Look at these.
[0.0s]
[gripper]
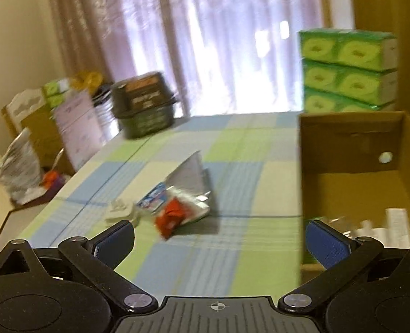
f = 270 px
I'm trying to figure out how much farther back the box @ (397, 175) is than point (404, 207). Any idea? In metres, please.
0.068 m
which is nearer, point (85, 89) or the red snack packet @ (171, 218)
the red snack packet @ (171, 218)
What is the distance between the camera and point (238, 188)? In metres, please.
0.528 m
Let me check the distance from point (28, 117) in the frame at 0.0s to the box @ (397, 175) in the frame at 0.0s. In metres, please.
1.556 m
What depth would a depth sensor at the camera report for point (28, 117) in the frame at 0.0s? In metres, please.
1.218 m
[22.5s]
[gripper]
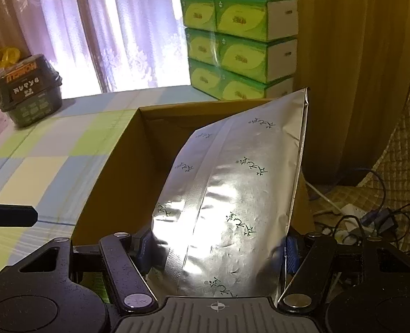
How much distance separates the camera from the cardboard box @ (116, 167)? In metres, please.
0.325 m
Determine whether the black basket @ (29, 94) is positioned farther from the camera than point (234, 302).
yes
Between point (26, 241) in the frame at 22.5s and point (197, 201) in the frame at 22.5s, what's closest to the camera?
point (197, 201) in the frame at 22.5s
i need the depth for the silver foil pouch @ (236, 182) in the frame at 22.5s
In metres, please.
0.119 m
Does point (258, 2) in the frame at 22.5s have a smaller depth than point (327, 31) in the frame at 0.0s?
yes
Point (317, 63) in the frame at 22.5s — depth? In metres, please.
0.644 m
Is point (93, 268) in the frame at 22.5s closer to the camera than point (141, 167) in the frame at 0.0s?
yes
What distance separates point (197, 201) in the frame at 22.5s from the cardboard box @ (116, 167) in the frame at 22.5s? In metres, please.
0.232 m
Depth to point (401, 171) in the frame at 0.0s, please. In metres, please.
0.430 m
